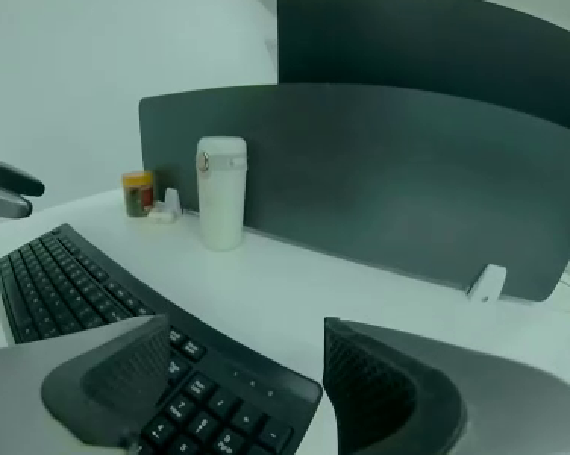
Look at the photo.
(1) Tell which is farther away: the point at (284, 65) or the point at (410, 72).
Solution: The point at (284, 65)
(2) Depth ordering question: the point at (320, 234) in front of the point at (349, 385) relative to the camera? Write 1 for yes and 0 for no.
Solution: 0
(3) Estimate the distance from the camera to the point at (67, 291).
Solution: 18.1cm
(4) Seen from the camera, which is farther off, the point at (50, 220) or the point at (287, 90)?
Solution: The point at (50, 220)
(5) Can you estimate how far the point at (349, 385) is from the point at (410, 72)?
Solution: 46.3cm
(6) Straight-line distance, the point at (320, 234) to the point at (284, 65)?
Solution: 34.3cm
